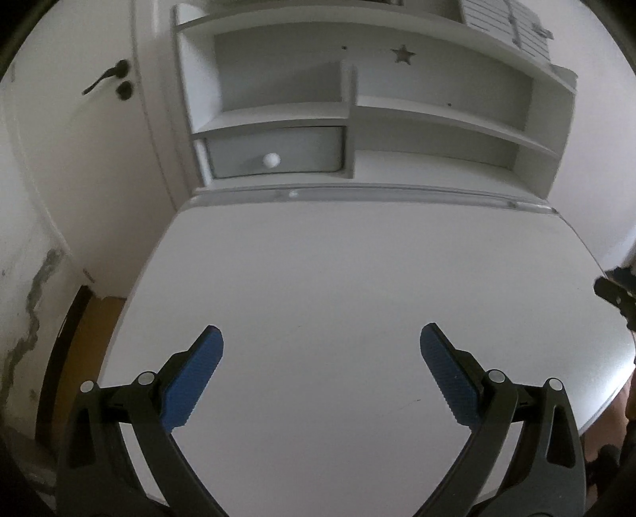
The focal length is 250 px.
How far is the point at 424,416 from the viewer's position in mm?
142

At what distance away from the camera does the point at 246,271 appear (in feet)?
0.811

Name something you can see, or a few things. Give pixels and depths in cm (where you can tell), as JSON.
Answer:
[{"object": "white desk", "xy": [357, 271], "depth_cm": 24.7}, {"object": "small drawer", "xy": [274, 153], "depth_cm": 36.5}, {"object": "door", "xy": [80, 158]}, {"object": "wall", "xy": [28, 302]}]

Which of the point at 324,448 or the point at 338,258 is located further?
the point at 338,258

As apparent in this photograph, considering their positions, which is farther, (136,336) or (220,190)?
(220,190)

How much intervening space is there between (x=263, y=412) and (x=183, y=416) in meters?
0.104

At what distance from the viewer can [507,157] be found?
1.504 ft

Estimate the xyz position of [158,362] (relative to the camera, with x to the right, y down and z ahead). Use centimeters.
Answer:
(-14.4, 9.3, 17.0)

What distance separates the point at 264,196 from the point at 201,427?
0.308 meters

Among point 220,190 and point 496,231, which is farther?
point 220,190

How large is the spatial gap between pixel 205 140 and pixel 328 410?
0.411m

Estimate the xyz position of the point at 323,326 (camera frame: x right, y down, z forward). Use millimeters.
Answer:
(3, 57, 204)

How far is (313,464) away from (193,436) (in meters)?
0.091

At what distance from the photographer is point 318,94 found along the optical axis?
1.305 ft

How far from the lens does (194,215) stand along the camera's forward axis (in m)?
0.324

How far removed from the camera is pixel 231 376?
16.9cm

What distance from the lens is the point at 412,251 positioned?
0.873 ft

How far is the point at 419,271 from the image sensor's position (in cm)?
24.5
